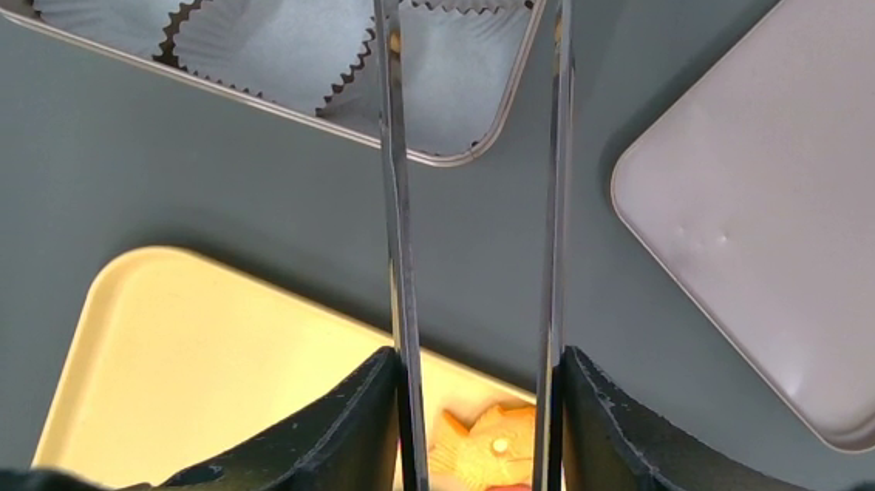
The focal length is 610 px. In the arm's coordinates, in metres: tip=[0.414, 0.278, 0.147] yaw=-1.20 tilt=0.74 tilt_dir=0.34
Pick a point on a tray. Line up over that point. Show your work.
Tray: at (806, 193)
Where the gripper would land: (475, 284)
Offset right in the picture: about 0.148 m
Offset up in the picture: about 0.042 m
Picture right, in the arm's axes = (cos(yaw), sin(yaw)) = (cos(-1.20), sin(-1.20)) = (0.362, -0.932)
Picture up, in the arm's axes = (-sin(yaw), cos(yaw)) = (0.932, 0.362)
Move = offset right * picture right + offset up * picture up = 0.148 * (0.362, -0.932) + 0.042 * (0.932, 0.362) = (0.093, -0.123) m
New position = tip + move = (0.414, 0.278) + (0.093, -0.123) = (0.507, 0.155) m
Distance to move = sqrt(0.093^2 + (-0.123)^2) = 0.154 m
Lined up before the move (within 0.02 m)? 0.154 >= 0.02, so no
